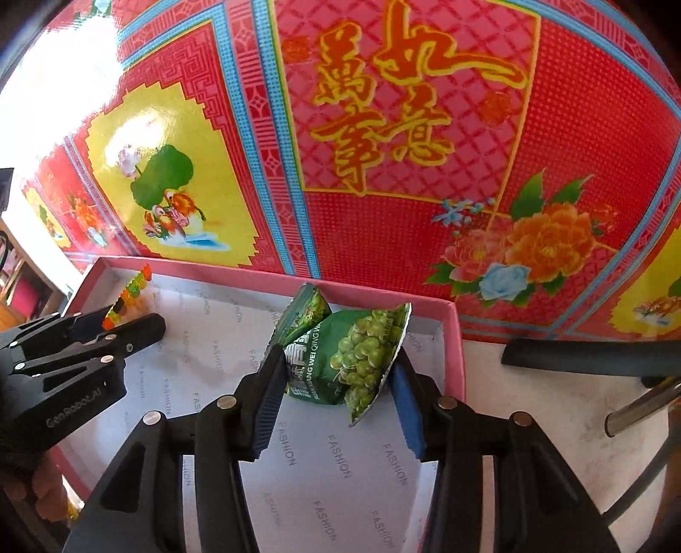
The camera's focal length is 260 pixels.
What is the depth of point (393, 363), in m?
0.098
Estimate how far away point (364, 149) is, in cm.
6.8
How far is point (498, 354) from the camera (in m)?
0.127
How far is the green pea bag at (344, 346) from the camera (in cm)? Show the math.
True size ≈ 3.7 cm
Edge pixels: (309, 329), (389, 368)
Size in pixels = √((389 − 309)² + (368 − 329)²) = 89 px
Distance from the camera = focal length × true size / size in pixels = 260 × 3.7 / 89 = 10.8 cm
